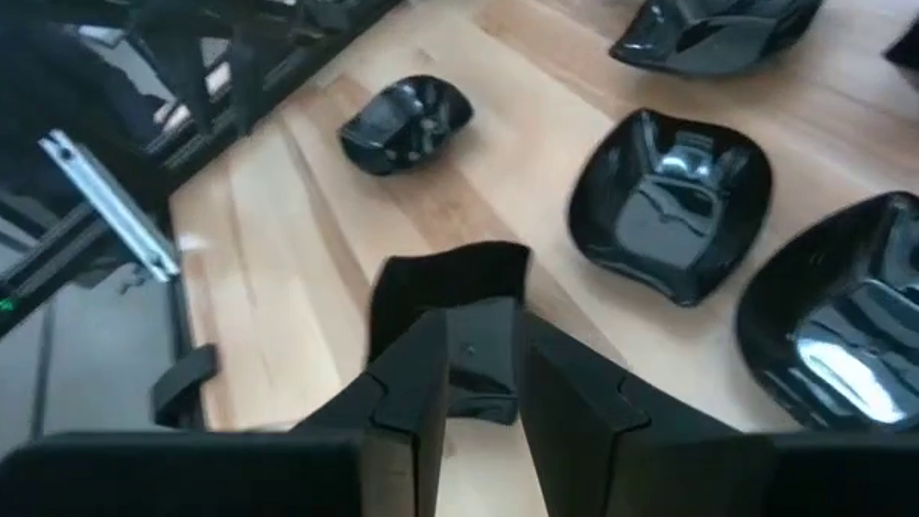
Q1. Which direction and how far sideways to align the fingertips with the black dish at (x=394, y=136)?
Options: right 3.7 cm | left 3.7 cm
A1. left 3.7 cm

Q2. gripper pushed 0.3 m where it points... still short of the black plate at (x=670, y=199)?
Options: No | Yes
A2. No

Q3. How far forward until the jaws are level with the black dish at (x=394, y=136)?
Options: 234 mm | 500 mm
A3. 234 mm

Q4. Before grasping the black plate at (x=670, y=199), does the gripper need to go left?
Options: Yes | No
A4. No

